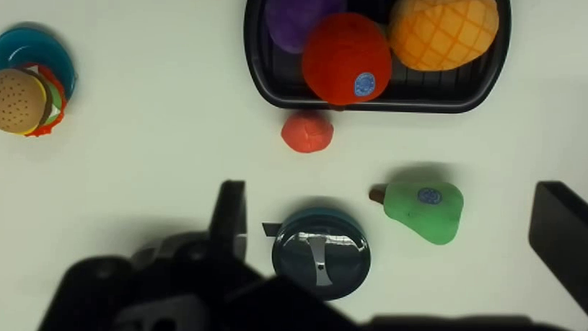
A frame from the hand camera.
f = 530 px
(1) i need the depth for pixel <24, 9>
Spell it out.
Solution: fifty-six centimetres
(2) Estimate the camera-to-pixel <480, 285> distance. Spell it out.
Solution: sixty-five centimetres
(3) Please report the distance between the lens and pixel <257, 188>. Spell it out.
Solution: sixty-two centimetres
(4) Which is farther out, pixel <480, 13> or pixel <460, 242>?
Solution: pixel <460, 242>
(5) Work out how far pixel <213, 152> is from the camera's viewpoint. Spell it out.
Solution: sixty centimetres
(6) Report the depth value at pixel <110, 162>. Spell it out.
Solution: sixty-two centimetres
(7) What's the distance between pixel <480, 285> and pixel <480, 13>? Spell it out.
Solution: thirty-five centimetres
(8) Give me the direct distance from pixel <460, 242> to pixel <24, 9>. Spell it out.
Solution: fifty-five centimetres
